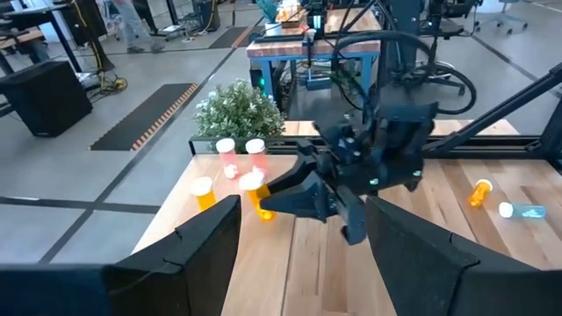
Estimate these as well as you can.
The correct sideways move for the gripper to avoid the white cap @ (x=256, y=144) is to the right.
Compared with the pink medicine bottle @ (x=225, y=144), the jaws are further to the right in the image.
